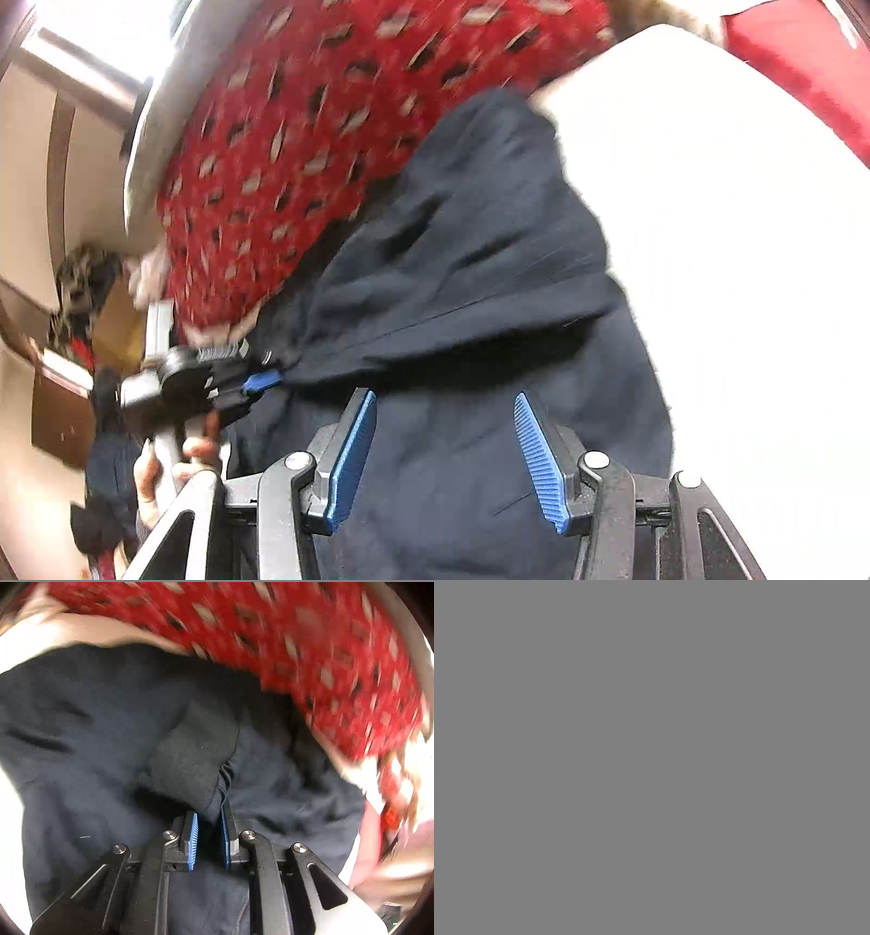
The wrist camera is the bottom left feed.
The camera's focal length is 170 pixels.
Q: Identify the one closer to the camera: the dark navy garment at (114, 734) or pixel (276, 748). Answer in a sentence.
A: Of the two, the dark navy garment at (114, 734) and pixel (276, 748), the one nearest the camera is the dark navy garment at (114, 734).
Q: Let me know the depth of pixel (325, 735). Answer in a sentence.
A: Measured from the camera, pixel (325, 735) is 33.3 centimeters away.
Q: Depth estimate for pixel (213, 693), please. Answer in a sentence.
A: From the viewpoint of this photo, pixel (213, 693) is 16.3 centimeters away.
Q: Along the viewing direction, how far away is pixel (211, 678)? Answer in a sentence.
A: The estimated depth of pixel (211, 678) from the camera is 17.0 centimeters.
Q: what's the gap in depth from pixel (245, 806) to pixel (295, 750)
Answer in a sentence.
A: In this image, pixel (295, 750) is behind pixel (245, 806) by roughly 4.0 centimeters.
